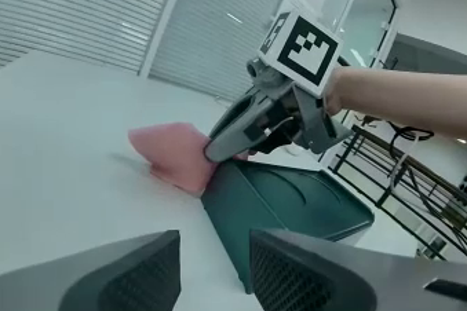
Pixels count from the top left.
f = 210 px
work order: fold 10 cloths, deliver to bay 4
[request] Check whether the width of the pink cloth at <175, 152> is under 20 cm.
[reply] yep
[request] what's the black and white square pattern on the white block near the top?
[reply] a fiducial marker tag
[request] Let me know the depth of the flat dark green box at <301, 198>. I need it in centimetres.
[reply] 25 cm
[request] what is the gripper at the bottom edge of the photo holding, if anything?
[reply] it isn't holding anything.
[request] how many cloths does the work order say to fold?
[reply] 10 cloths
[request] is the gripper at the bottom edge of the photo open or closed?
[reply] it's open, with a gap between its two jaws.
